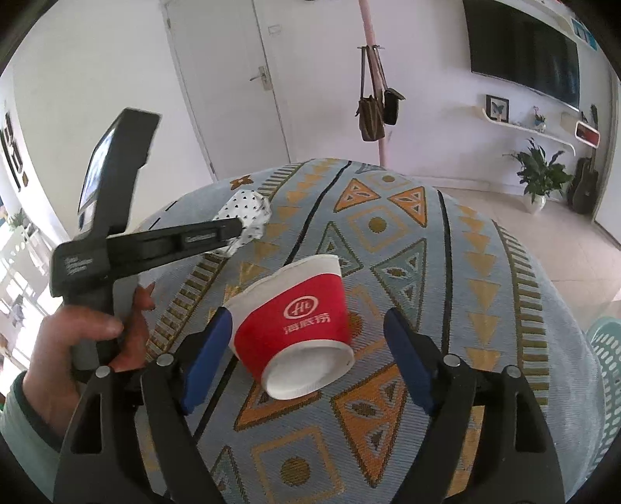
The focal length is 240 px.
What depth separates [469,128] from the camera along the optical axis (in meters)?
1.210

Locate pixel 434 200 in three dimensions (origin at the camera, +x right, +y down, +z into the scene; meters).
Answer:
(0.135, -0.057, 0.231)

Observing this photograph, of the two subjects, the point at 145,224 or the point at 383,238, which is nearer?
the point at 383,238

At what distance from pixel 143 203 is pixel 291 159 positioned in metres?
1.223

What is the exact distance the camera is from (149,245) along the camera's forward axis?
114 millimetres

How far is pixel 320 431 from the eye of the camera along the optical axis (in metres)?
0.106

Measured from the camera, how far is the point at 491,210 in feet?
4.245

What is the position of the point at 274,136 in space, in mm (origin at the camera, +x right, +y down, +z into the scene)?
(-283, -911, 1707)

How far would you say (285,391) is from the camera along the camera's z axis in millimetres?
117

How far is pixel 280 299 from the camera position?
5.09 inches

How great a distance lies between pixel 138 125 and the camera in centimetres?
10.1

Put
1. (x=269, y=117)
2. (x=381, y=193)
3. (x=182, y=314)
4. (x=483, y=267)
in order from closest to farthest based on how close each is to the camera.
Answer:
(x=483, y=267), (x=182, y=314), (x=381, y=193), (x=269, y=117)

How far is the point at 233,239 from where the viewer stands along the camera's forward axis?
0.208 m

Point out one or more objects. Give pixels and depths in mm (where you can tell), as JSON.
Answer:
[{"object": "potted plant", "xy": [538, 175]}, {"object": "pale green perforated basket", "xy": [609, 368]}, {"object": "rug", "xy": [427, 271], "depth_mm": 167}]

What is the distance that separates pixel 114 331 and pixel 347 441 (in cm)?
14.4

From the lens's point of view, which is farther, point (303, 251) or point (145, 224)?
point (145, 224)

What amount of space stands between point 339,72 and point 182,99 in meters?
1.375

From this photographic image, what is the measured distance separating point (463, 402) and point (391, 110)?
142.8cm
